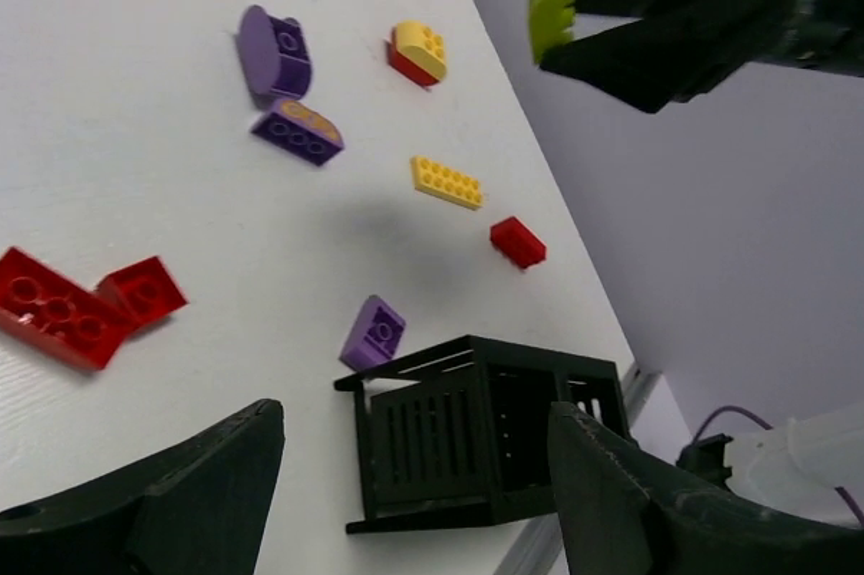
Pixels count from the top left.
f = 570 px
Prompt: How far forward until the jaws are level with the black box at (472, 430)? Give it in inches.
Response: roughly 3.5 in

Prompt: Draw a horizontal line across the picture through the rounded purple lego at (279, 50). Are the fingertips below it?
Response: yes

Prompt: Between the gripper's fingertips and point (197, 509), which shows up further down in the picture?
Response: point (197, 509)

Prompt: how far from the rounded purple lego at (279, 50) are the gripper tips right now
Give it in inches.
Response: roughly 14.2 in

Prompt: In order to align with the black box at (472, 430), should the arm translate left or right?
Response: right

